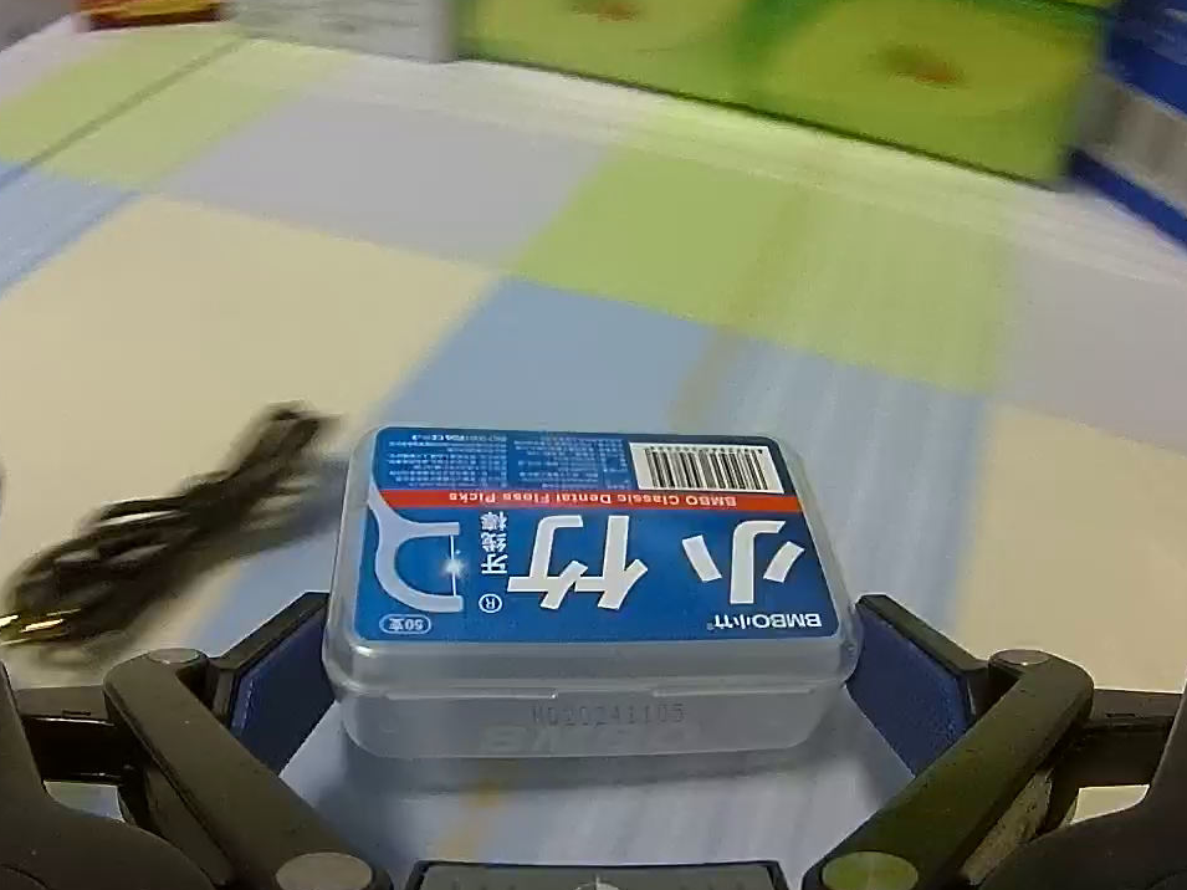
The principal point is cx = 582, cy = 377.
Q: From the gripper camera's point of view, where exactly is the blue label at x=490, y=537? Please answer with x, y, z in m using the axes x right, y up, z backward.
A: [-0.015, -0.021, -0.131]
